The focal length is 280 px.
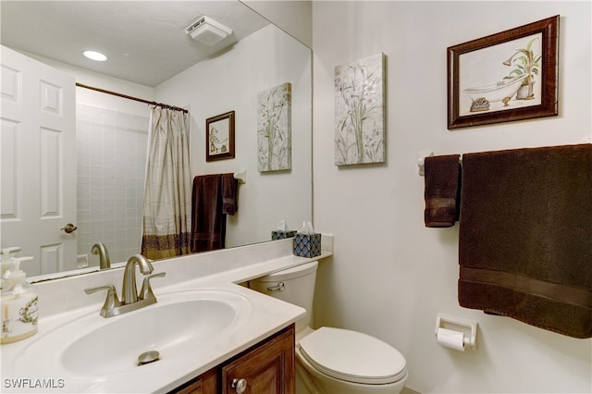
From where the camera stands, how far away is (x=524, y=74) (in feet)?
3.65

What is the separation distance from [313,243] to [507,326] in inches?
37.7

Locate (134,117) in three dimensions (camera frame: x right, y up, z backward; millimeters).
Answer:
(-615, 301, -1050)

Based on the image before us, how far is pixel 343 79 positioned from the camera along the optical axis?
1610 millimetres

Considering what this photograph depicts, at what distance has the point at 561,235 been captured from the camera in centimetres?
96

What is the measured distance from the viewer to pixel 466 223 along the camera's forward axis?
3.75ft

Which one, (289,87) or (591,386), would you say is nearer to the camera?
(591,386)

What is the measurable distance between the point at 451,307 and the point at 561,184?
2.24 ft

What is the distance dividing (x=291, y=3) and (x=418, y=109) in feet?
3.36

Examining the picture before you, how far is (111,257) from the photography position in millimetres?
984

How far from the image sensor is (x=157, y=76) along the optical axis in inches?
43.2

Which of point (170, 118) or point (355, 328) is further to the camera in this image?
point (355, 328)

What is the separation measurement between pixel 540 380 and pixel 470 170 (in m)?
0.89

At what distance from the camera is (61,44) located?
0.88 meters

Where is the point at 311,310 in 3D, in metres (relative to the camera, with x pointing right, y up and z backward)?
(0.09, -0.64, -1.56)

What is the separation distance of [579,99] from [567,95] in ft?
0.13

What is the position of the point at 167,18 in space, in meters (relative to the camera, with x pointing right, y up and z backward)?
(-0.54, 0.75, -1.16)

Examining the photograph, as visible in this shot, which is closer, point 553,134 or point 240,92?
point 553,134

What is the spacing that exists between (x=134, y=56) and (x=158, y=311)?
36.7 inches

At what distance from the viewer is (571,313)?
0.92 meters

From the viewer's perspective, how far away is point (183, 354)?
654mm
